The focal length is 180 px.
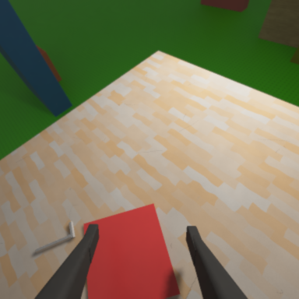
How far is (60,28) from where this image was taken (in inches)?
81.00

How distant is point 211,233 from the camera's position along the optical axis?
0.177 meters

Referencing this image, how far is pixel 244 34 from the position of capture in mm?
1522

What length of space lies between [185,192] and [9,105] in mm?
1705

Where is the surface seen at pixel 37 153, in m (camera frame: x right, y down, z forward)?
(-0.162, 0.005, 0.253)

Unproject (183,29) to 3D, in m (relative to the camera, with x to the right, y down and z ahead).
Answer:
(0.304, -1.097, 1.691)

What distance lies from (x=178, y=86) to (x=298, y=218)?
22.2 cm

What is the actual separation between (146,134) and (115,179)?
0.249 feet

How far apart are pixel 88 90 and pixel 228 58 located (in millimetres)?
1064

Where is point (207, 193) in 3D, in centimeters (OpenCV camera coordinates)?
(6.1, 4.7, 19.9)

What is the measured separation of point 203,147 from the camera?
0.755 ft

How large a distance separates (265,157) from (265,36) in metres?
1.656

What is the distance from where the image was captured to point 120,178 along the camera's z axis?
0.218 metres

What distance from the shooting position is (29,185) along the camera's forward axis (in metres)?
0.225

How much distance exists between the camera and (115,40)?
1.735 meters

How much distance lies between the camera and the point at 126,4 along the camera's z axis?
218.7 cm

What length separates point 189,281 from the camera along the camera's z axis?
15.9 centimetres
